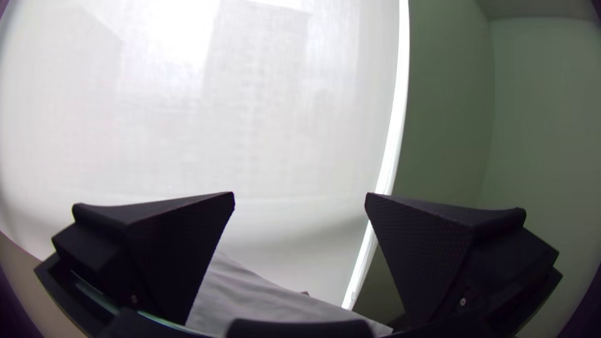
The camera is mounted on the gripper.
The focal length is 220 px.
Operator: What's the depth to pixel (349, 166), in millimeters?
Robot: 556
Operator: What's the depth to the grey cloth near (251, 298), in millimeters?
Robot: 212
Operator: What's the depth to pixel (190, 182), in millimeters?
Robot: 402
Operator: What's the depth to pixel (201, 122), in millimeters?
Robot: 392
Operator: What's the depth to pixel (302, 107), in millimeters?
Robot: 471
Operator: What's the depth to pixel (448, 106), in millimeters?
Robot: 607
